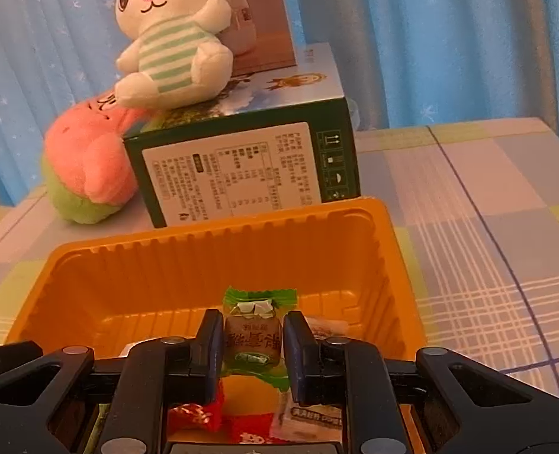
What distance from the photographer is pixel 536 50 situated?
484mm

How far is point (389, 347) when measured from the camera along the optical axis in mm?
242

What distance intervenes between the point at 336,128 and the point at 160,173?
164 millimetres

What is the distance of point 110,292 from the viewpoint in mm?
351

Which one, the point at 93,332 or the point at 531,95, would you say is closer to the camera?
the point at 93,332

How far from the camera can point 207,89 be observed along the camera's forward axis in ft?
1.237

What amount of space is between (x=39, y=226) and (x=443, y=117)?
0.634 m

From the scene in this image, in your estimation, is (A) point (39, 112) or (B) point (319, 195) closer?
(B) point (319, 195)

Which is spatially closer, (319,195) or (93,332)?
(93,332)

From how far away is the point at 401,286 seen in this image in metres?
0.247

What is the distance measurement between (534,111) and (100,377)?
642mm

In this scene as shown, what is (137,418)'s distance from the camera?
0.064 m

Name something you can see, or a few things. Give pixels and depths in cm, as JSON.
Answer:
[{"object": "green-wrapped candy", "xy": [259, 308], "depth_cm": 13.9}, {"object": "orange plastic tray", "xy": [231, 232], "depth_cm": 32.2}]

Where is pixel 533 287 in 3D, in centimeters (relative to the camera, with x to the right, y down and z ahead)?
(19.8, 4.8, 30.2)

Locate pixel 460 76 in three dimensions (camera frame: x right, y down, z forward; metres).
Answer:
(0.289, -0.234, 0.630)

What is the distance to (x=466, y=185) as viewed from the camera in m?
0.438

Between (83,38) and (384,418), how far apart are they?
0.878 metres

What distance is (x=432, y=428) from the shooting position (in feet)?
0.247
